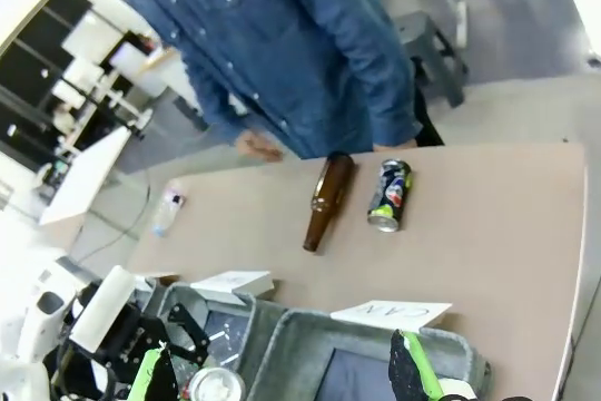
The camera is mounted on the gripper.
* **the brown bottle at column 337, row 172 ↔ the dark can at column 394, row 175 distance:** 12.9 centimetres
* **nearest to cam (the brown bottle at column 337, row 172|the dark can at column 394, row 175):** the dark can
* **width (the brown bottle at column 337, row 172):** 5.1 centimetres
